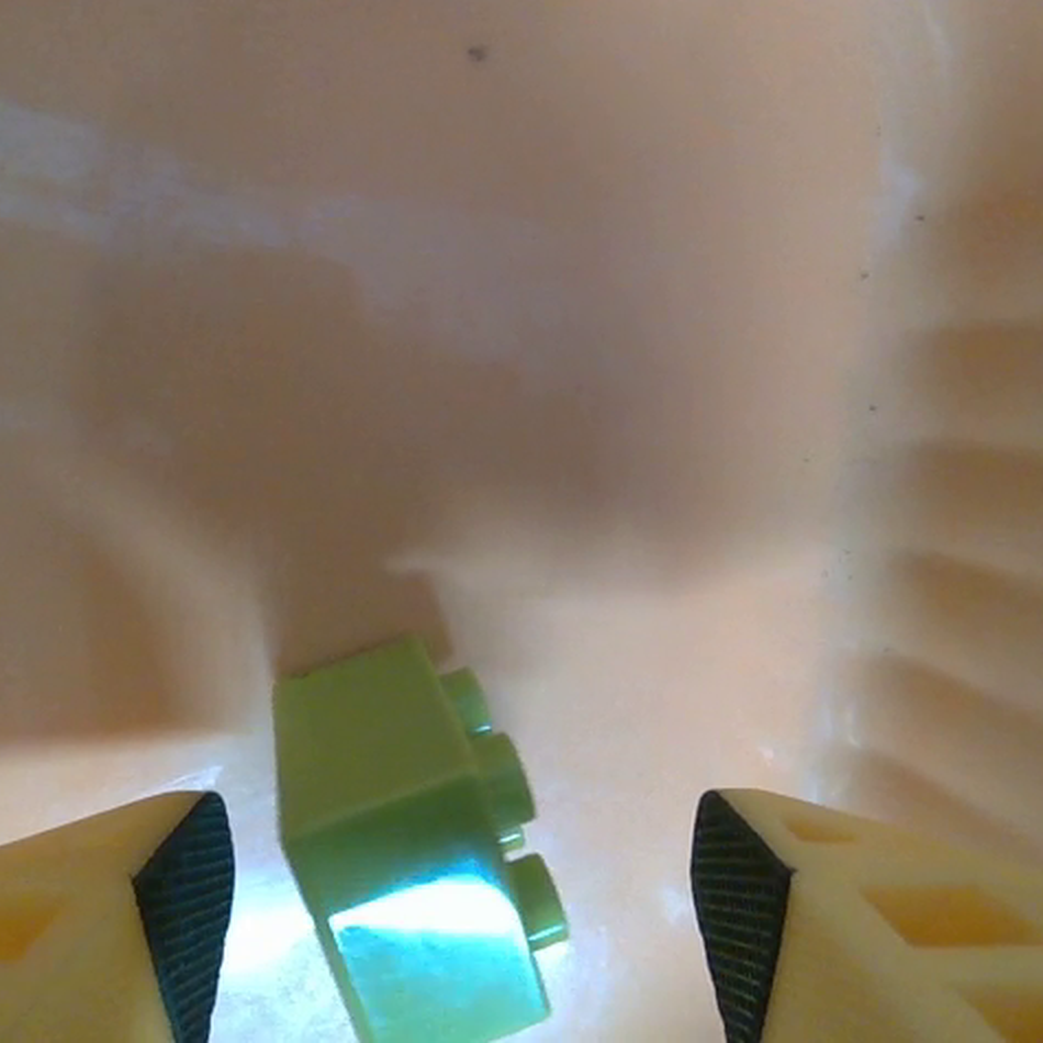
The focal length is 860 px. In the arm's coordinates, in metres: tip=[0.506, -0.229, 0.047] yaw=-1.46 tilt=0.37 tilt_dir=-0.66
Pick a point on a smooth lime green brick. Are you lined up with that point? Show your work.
Smooth lime green brick: at (402, 791)
Where the gripper would land: (463, 830)
Offset right in the image ≈ -0.009 m
Offset up in the image ≈ 0.011 m
Image right, in the arm's axes = (cos(yaw), sin(yaw)) = (cos(-1.46), sin(-1.46)) = (0.111, -0.994)
Image up, in the arm's axes = (-sin(yaw), cos(yaw)) = (0.994, 0.111)
Move = offset right × image right + offset up × image up = -0.009 × (0.111, -0.994) + 0.011 × (0.994, 0.111) = (0.010, 0.010) m
New position = tip + move = (0.506, -0.229) + (0.010, 0.010) = (0.516, -0.219) m
Distance to move = √(0.010² + 0.010²) = 0.014 m
Lined up (within 0.02 m)? 0.014 < 0.02, so yes
